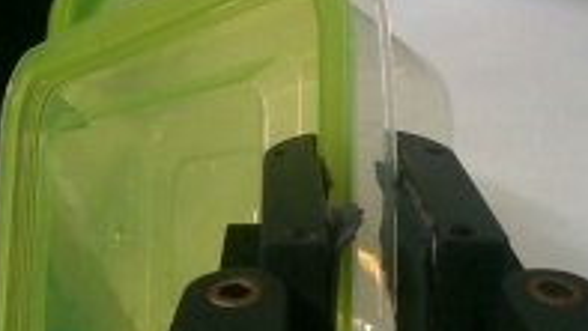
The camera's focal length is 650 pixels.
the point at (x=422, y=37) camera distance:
9.3 in
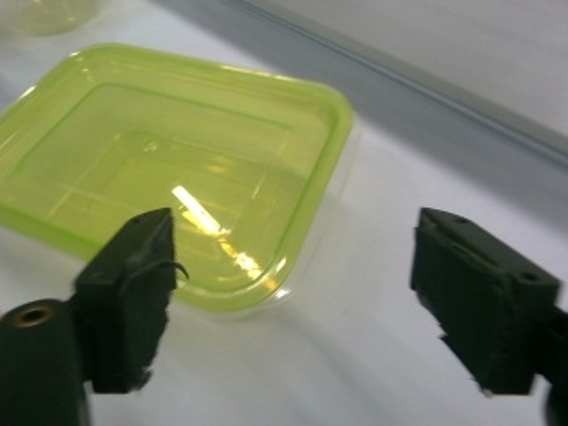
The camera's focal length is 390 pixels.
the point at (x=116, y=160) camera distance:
8.5 in
